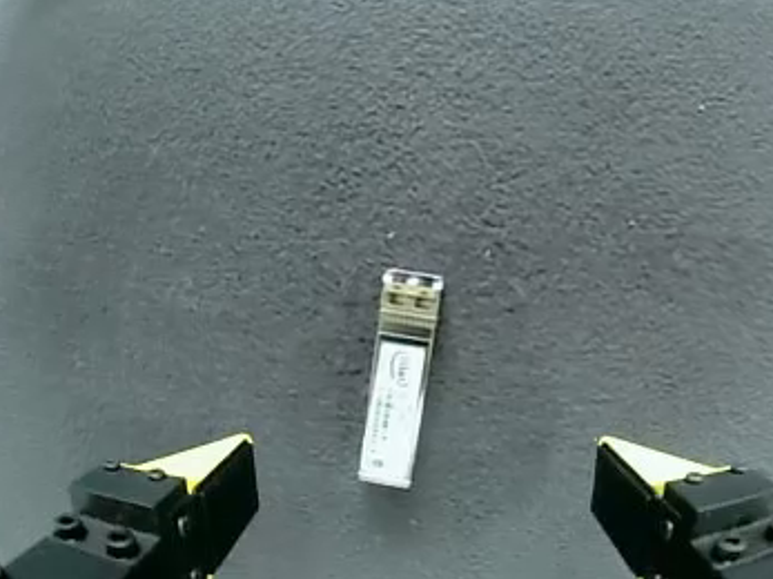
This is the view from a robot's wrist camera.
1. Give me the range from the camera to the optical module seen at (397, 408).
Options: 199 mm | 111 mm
111 mm
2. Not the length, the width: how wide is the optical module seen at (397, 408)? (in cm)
1.4 cm.
